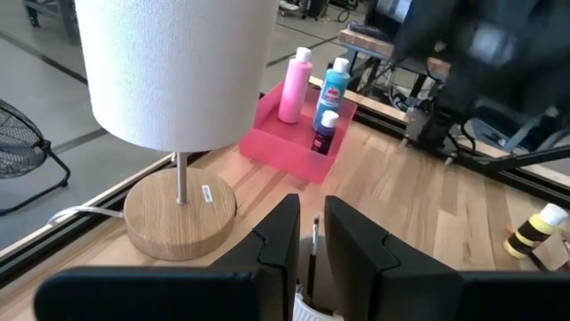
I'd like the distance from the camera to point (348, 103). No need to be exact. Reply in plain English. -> The camera sees point (348, 103) at a depth of 27 in.
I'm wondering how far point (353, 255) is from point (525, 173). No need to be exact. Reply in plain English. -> The straight-line distance between point (525, 173) and point (353, 255) is 32 in.
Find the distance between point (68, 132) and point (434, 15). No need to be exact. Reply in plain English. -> A string stretched from point (68, 132) to point (434, 15) would measure 91 in.
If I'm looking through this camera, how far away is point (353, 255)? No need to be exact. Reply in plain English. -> Point (353, 255) lies at roughly 3 in from the camera.
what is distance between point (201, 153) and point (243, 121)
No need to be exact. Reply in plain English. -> The estimated distance from point (243, 121) to point (201, 153) is 10 in.
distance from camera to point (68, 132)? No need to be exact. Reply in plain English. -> From the lens, point (68, 132) is about 75 in away.
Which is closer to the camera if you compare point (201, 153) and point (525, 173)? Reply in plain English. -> The nearer to the camera, of point (201, 153) and point (525, 173), is point (201, 153).
